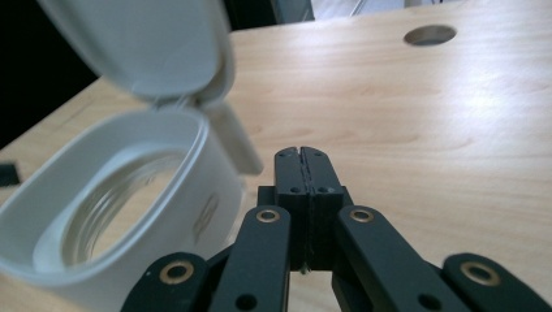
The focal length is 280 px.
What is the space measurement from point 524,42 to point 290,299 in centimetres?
29.1

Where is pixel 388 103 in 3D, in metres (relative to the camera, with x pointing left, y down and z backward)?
(-0.097, -0.045, -0.242)

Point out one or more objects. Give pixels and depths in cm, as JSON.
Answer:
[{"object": "jar", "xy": [130, 215], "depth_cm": 23.6}]

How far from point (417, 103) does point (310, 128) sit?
8.9 centimetres

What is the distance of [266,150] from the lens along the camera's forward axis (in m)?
0.245

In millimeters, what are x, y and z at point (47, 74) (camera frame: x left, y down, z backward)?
(576, -205, -710)

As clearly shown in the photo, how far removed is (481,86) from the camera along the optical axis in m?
0.223

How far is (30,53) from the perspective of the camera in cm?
67.7

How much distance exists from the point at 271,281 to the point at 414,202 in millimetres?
146

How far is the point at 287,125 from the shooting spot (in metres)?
0.261

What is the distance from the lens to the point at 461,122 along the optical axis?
0.667ft

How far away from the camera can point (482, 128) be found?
7.67 inches

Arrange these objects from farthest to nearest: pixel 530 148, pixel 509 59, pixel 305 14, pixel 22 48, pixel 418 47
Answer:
pixel 305 14 > pixel 22 48 > pixel 418 47 > pixel 509 59 > pixel 530 148

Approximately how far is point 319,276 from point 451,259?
108 mm

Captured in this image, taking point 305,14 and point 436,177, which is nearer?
point 436,177

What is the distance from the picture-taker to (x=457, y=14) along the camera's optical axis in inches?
12.38

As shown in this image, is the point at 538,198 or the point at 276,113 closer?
the point at 538,198

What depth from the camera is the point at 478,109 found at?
0.680ft
